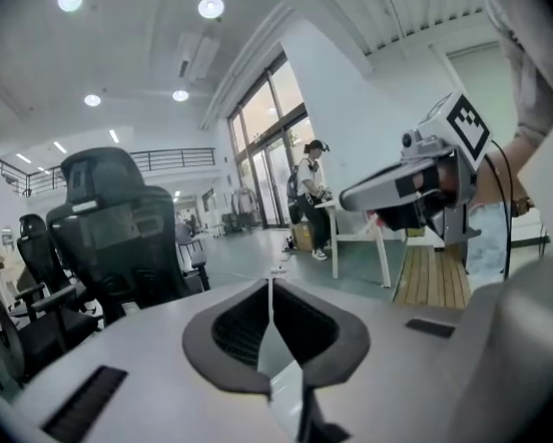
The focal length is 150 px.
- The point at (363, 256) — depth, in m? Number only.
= 1.745
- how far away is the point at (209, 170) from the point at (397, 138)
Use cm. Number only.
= 557.9
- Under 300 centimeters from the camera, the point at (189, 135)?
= No.
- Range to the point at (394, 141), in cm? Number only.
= 152.6
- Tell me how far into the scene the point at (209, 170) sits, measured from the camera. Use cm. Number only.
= 519.3
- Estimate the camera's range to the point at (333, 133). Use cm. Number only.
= 211.1
